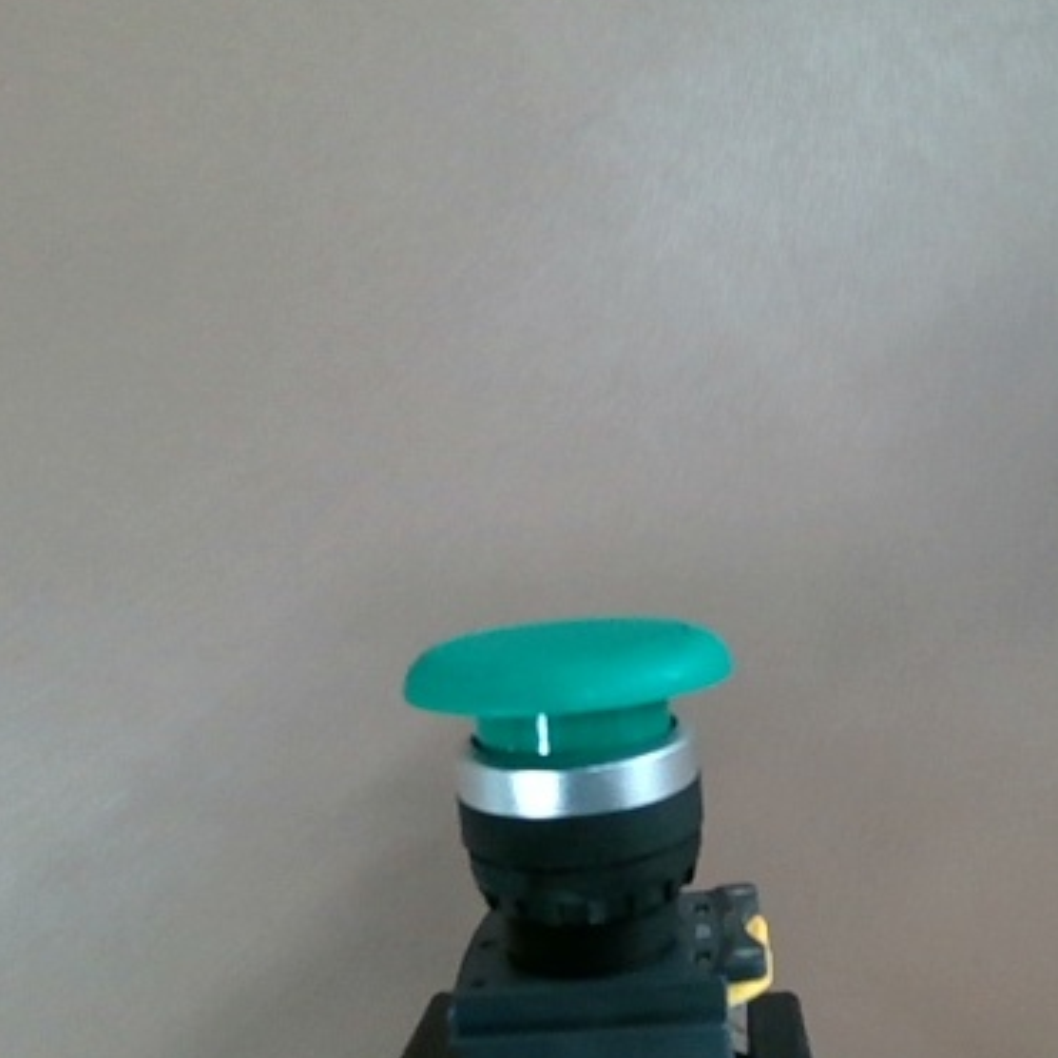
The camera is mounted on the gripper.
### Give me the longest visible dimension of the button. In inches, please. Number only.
1.4

